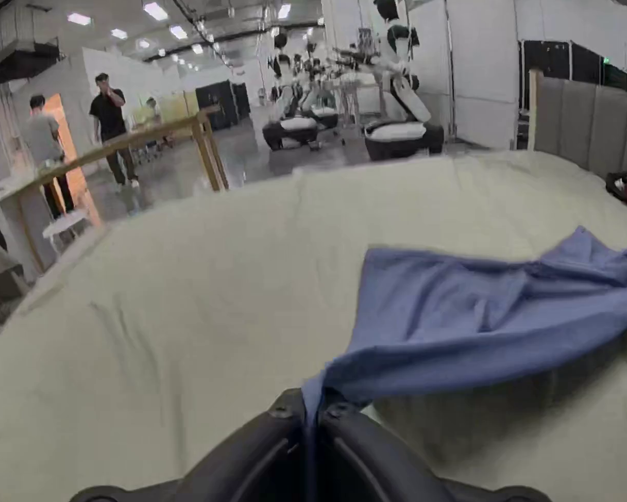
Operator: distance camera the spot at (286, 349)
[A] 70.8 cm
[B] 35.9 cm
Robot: [B] 35.9 cm
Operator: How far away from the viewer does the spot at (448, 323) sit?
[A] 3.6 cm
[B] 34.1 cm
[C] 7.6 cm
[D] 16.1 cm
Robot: [B] 34.1 cm
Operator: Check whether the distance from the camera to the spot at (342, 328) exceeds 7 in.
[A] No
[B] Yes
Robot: [B] Yes
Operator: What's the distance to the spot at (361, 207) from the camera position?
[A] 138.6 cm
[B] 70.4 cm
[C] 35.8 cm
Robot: [B] 70.4 cm
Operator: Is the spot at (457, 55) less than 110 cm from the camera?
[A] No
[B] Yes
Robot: [A] No
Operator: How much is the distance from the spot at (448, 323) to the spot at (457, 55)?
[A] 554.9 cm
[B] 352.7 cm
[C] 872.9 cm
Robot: [B] 352.7 cm
